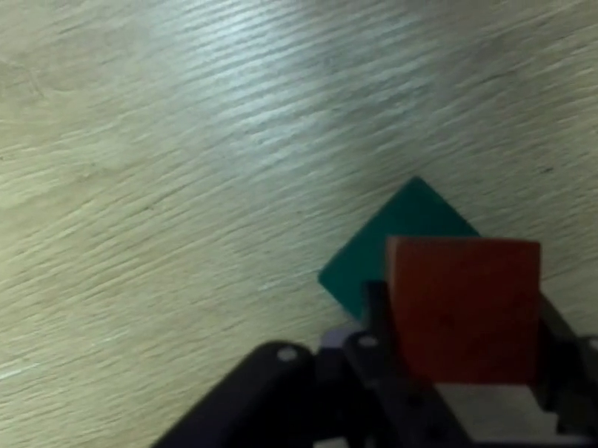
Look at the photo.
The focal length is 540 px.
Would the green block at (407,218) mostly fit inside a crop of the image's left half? no
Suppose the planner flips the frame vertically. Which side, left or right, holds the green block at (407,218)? right
